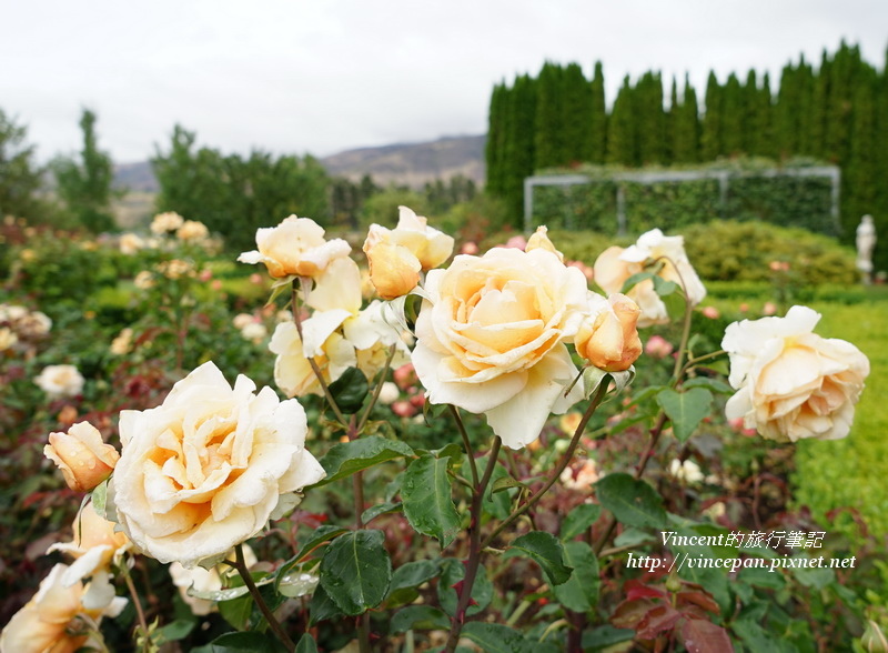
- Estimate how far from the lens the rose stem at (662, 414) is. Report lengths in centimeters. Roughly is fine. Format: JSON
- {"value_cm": 46}
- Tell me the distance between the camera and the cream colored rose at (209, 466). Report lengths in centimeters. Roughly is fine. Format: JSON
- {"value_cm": 38}
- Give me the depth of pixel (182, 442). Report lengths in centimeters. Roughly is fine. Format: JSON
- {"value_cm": 38}
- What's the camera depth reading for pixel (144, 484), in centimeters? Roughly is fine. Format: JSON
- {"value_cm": 38}
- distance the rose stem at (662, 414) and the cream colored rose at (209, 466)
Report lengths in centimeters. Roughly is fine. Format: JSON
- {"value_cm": 27}
